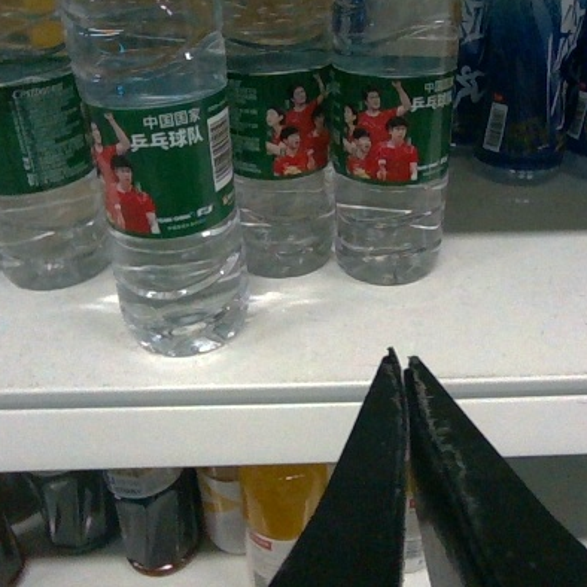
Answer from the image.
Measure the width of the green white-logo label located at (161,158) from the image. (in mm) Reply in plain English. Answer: The green white-logo label located at (161,158) is approximately 52 millimetres in width.
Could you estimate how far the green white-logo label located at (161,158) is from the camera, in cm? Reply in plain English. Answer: The camera sees the green white-logo label located at (161,158) at a depth of 22.9 centimetres.
